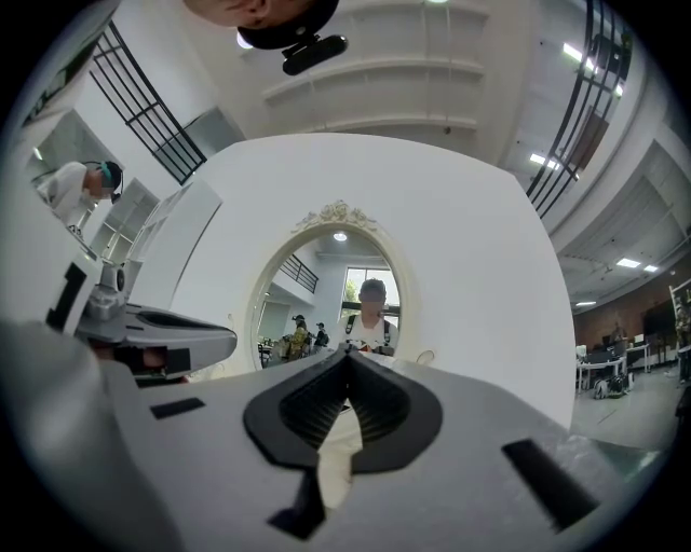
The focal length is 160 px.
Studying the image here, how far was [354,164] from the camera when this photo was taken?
709 mm

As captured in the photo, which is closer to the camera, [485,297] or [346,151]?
[485,297]

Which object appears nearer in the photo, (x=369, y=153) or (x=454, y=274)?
(x=454, y=274)

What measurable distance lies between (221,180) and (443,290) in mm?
1607

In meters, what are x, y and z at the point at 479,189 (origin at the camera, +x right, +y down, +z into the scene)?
(0.567, -0.357, 0.540)

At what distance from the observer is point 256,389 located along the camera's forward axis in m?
0.06

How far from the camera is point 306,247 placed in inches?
22.84

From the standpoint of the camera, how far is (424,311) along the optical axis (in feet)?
1.21

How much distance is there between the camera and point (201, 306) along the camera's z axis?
512mm

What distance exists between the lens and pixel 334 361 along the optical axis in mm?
94

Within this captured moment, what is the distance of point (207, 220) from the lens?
2.646 ft

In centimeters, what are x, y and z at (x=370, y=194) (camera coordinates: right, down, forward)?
(8.7, -29.2, 57.5)

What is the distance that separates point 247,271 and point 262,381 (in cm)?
56.8

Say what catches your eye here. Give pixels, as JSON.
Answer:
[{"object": "mirror", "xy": [325, 297]}]

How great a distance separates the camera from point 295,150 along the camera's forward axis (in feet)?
3.11

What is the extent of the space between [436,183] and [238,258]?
33.62 inches

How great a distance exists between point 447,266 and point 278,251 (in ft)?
1.78

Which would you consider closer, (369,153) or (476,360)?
(476,360)
